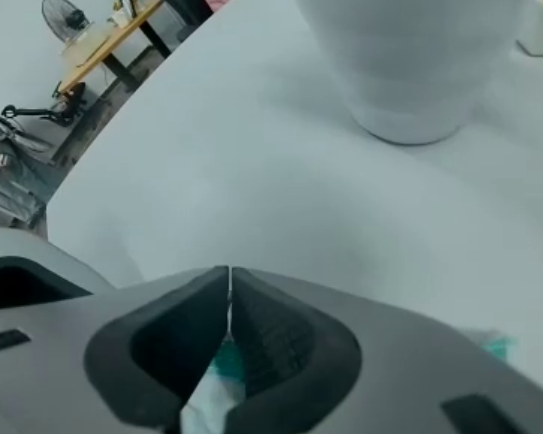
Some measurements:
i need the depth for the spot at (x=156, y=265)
15.2 cm.
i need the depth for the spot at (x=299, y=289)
10.3 cm.
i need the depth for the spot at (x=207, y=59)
22.9 cm.
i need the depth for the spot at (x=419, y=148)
11.2 cm.
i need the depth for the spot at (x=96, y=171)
23.7 cm.
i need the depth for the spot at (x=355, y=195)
12.0 cm.
